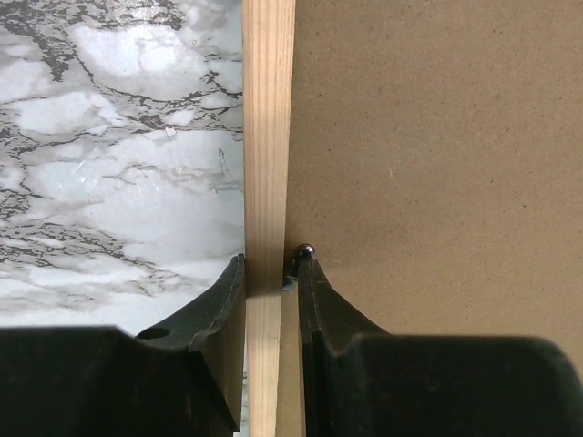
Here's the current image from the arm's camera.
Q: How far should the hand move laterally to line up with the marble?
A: 5.3 centimetres to the left
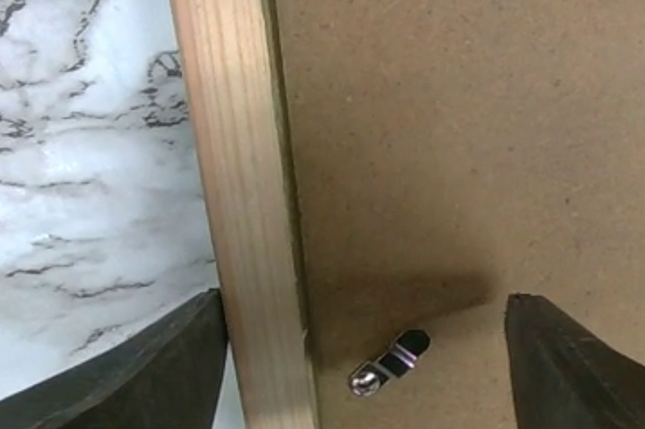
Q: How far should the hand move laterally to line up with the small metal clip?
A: 0.8 centimetres to the right
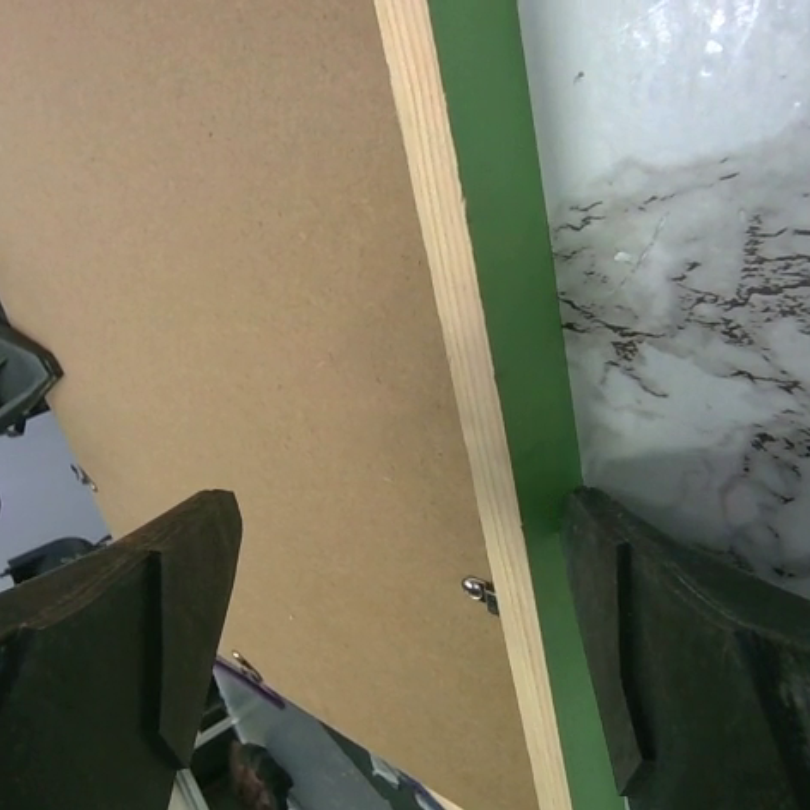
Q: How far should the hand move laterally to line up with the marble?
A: 5.8 centimetres to the right
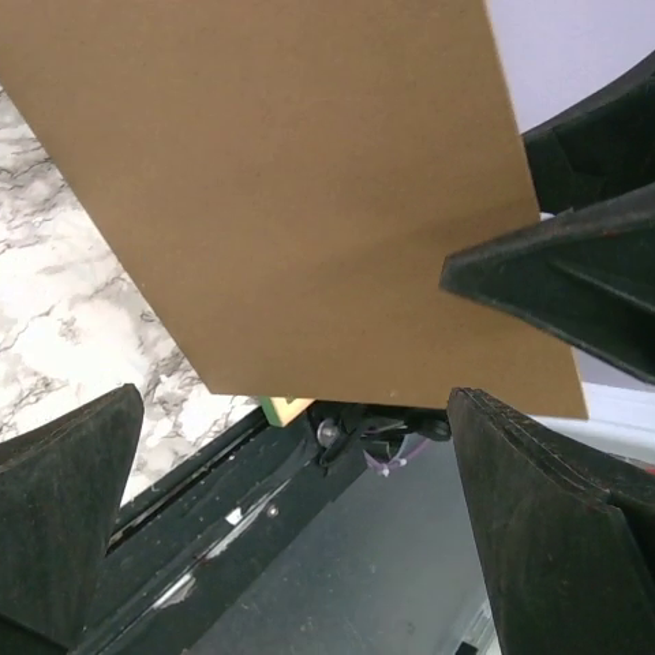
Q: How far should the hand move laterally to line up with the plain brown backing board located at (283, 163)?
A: 1.0 centimetres to the left
